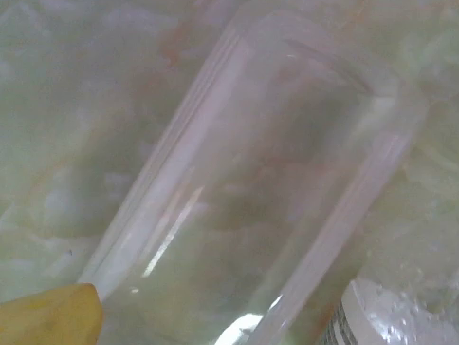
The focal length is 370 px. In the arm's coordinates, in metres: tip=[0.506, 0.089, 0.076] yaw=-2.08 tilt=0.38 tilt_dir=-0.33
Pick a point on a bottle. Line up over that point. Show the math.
Bottle: at (398, 328)
Spot straight below the gripper: (291, 232)
Error right in the image ≈ 0.033 m
Error up in the image ≈ -0.017 m
Image right, in the arm's axes = (cos(yaw), sin(yaw)) = (cos(-2.08), sin(-2.08)) = (-0.487, -0.873)
Image up, in the arm's axes = (-sin(yaw), cos(yaw)) = (0.873, -0.487)
Move = error right · image right + error up · image up = 0.033 · (-0.487, -0.873) + (-0.017) · (0.873, -0.487) = (-0.031, -0.021) m
Goal = tip + move = (0.506, 0.089) + (-0.031, -0.021) = (0.475, 0.068) m
Distance to move = √((-0.031)² + (-0.021)²) = 0.037 m
Lined up before the move (within 0.02 m)? 0.037 ≥ 0.02, so no
